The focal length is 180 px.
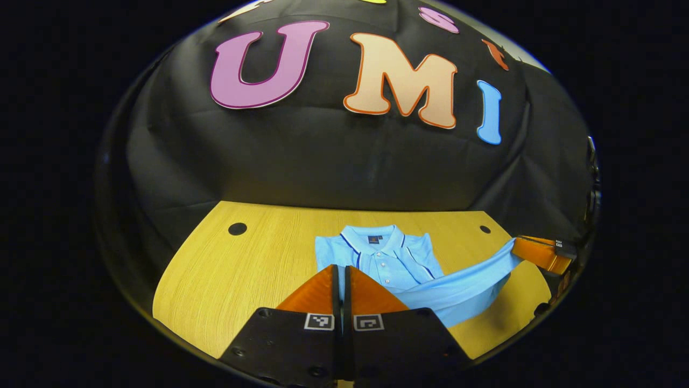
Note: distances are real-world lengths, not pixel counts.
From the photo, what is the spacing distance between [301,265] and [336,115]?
14.80 inches

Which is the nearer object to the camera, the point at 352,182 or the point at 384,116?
the point at 384,116

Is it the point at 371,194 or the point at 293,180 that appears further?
the point at 371,194

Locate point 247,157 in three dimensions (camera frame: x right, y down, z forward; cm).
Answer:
(-24.4, -11.3, 37.7)

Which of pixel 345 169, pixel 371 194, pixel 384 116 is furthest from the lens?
pixel 371 194

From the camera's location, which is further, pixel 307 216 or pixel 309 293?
pixel 307 216

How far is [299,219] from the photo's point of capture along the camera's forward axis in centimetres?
46.6

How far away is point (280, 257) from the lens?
1.093 feet

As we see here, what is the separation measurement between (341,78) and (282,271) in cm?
47.6

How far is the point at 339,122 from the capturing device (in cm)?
35.9

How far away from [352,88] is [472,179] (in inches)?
20.39

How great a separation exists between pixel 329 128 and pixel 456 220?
0.53 meters

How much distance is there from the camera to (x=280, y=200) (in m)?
0.48

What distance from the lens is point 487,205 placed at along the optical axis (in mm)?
577

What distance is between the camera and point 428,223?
48.9 cm

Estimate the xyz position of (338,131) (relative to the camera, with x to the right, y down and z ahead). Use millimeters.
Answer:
(-12, -170, 374)

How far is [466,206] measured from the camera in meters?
0.57

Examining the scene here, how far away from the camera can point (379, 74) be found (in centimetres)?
29.2

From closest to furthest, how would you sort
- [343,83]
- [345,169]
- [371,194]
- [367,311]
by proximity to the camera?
1. [367,311]
2. [343,83]
3. [345,169]
4. [371,194]

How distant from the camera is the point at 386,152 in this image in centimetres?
41.8

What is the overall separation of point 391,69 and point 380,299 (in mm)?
461

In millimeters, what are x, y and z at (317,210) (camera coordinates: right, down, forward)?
(-81, 48, 514)

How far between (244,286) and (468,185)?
28.44 inches
